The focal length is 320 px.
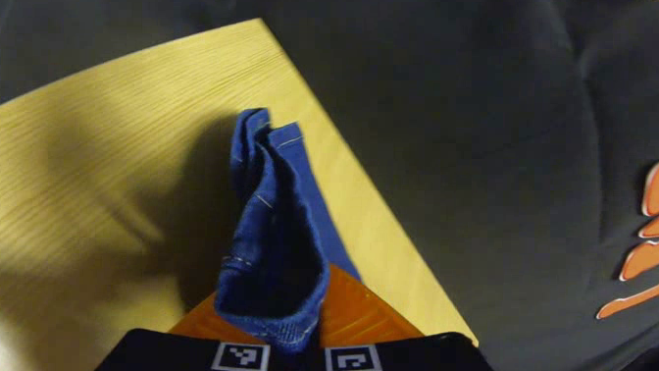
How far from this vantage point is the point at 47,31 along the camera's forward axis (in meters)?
0.227

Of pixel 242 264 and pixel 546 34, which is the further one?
pixel 546 34

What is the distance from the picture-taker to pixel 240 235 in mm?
138

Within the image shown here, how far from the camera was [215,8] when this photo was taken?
323mm

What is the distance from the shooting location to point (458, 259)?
21.12 inches

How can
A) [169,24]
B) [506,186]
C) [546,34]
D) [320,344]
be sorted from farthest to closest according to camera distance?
[506,186], [169,24], [546,34], [320,344]

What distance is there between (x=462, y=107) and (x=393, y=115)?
90 millimetres

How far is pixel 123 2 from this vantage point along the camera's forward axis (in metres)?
0.267

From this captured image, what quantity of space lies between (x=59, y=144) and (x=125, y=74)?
80 mm

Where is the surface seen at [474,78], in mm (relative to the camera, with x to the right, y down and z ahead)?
(168, -129, 310)

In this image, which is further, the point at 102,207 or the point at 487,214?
the point at 487,214

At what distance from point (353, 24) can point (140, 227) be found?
0.319 meters

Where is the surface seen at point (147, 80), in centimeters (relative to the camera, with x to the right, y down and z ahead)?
(-13.2, -8.1, 18.8)

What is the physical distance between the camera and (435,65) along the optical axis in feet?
1.042

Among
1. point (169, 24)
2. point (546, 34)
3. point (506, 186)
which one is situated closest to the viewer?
point (546, 34)

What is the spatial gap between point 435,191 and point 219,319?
408mm

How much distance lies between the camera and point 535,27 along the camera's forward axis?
23.8 cm

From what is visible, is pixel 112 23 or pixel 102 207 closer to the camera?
pixel 102 207

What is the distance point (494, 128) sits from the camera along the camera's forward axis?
343 millimetres

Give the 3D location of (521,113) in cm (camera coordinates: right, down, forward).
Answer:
(23.0, -8.3, 31.4)

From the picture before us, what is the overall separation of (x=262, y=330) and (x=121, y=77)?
0.653ft

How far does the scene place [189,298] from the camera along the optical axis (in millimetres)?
170

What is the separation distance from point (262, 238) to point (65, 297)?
114 millimetres
